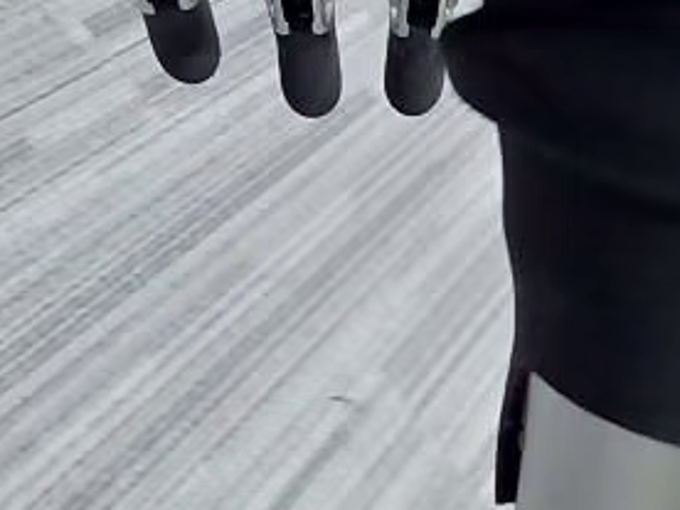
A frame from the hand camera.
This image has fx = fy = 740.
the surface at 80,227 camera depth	651 mm
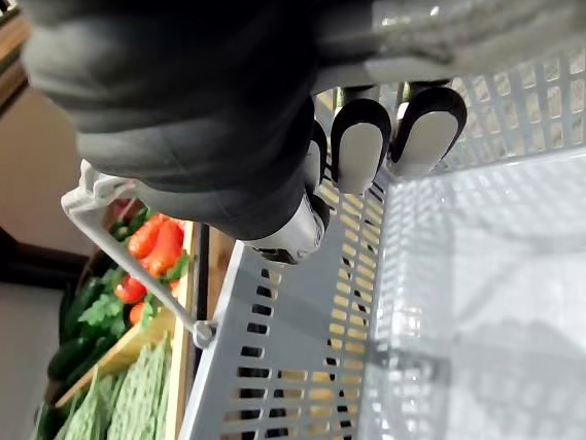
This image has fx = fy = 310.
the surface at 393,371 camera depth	294 mm
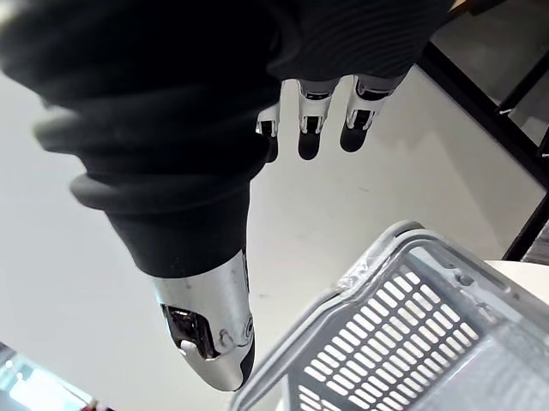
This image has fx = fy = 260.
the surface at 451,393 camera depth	351 mm
